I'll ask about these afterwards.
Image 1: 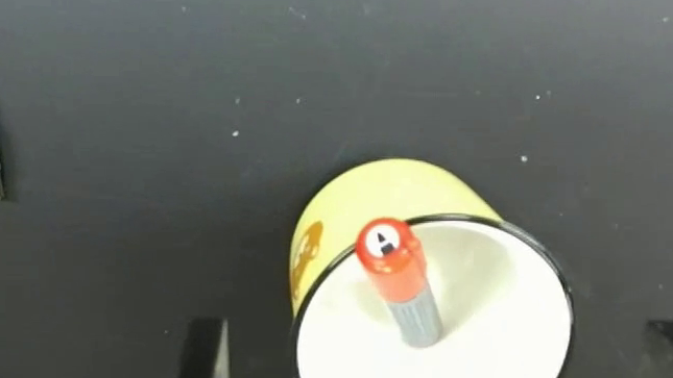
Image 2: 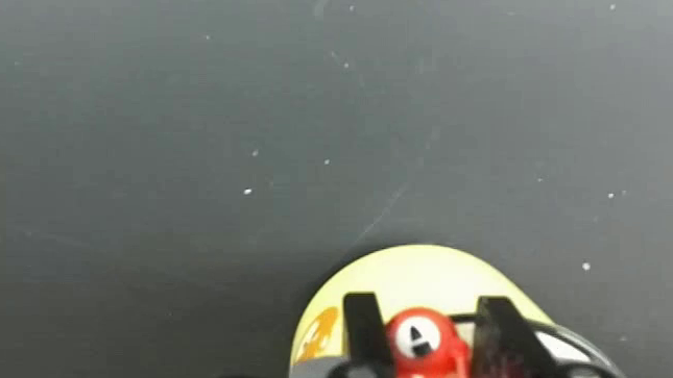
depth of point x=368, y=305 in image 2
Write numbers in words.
Sixteen centimetres
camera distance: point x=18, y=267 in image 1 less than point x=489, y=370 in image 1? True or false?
False
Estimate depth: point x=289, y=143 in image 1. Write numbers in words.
Thirty-two centimetres
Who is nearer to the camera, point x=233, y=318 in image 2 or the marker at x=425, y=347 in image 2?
The marker at x=425, y=347 in image 2
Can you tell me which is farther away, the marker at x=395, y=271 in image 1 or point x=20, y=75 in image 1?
Point x=20, y=75 in image 1
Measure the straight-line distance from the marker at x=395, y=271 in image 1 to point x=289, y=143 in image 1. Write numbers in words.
Eleven centimetres
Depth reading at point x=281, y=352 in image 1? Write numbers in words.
Thirty-five centimetres
